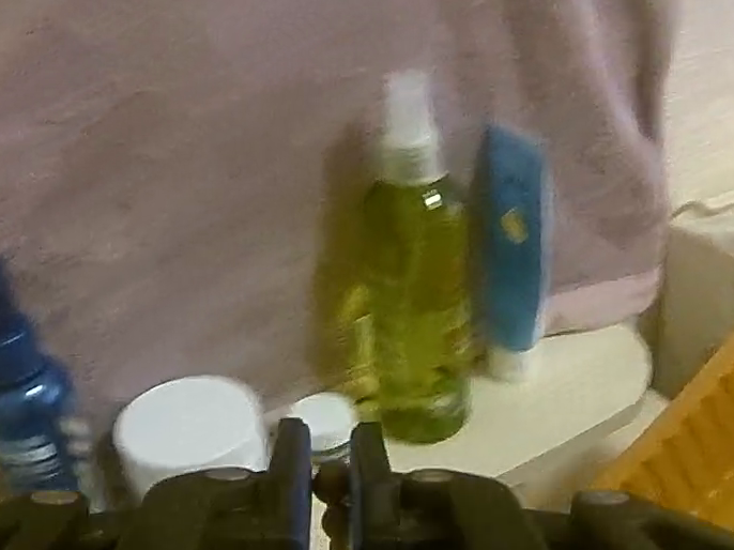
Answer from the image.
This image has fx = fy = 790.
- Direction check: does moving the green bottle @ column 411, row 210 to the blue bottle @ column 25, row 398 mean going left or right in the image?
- left
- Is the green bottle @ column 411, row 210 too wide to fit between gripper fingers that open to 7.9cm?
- no
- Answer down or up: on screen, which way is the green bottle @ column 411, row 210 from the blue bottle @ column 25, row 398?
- up
